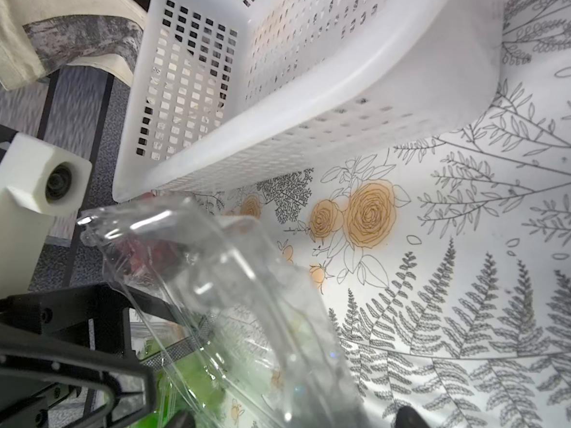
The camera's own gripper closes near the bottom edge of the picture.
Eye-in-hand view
Would the white basket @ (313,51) remain out ahead of the end effector after it moves 100 millimeters forward? Answer: Yes.
how much do we translate the arm in the plane at right angles to the fingers to target the white basket Answer: 18 millimeters to the right / 98 millimeters up.
